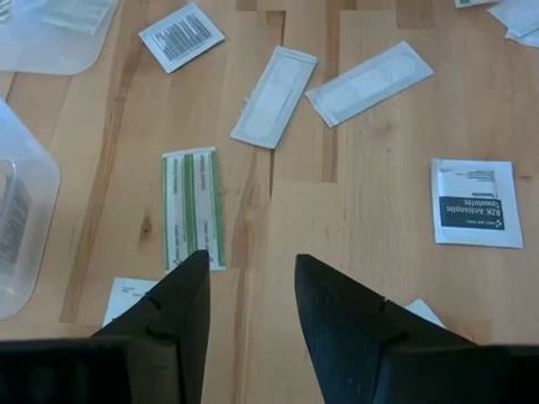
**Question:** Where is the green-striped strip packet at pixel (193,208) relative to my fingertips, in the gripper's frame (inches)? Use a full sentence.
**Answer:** Move the gripper 1.2 in to the left, 1.3 in down and 5.5 in forward.

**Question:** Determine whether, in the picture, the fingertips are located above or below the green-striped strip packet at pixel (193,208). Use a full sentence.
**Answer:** The fingertips appear below the green-striped strip packet at pixel (193,208) in the picture.

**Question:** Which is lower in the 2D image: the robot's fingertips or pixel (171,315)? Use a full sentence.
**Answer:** Pixel (171,315) is lower in the 2D image.

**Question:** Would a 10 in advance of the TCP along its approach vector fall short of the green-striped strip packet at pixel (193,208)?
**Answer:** No.

